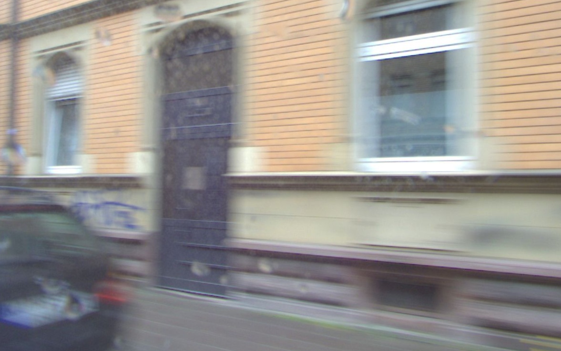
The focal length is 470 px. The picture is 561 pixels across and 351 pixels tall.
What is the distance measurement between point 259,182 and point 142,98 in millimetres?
2318

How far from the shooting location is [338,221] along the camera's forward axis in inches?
208

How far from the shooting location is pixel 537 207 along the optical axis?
4458 mm

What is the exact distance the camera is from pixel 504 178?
445 cm

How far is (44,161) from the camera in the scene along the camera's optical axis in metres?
7.92

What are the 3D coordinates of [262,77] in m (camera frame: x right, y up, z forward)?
(-0.23, 1.16, 5.77)

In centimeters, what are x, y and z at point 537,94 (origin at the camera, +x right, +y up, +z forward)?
(232, 71, 450)

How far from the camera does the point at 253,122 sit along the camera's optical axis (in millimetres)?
5831

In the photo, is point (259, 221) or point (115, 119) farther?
point (115, 119)

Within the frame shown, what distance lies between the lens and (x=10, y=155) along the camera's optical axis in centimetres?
796

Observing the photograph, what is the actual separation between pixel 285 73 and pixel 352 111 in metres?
0.96

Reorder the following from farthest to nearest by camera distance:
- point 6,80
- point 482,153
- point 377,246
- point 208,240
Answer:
point 6,80, point 208,240, point 377,246, point 482,153

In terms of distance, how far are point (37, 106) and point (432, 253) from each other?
6802 mm

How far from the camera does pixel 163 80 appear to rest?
6.86 meters

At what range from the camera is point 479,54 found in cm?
473

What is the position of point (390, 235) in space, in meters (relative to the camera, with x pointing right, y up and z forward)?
(1.14, -0.61, 5.04)

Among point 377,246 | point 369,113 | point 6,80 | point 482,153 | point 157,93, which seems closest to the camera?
point 482,153

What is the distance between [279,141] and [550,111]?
2703 millimetres

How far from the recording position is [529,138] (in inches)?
178

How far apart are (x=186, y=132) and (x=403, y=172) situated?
9.77 feet

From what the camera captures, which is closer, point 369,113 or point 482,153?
point 482,153

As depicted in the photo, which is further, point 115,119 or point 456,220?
point 115,119

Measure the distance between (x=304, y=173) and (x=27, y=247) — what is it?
304 cm
